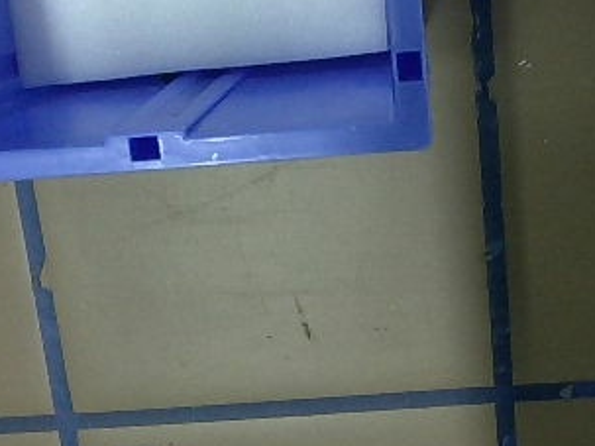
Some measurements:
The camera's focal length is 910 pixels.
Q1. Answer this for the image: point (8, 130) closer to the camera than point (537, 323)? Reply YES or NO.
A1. YES.

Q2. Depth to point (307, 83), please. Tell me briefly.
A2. The depth is 39.0 cm.

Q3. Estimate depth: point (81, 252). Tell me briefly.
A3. Maybe 49.0 cm.

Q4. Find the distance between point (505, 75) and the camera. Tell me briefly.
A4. Roughly 43.3 cm from the viewpoint.

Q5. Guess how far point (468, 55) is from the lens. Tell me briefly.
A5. Somewhere near 43.2 cm.

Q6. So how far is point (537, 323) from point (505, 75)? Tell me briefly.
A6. Just about 13.2 cm.

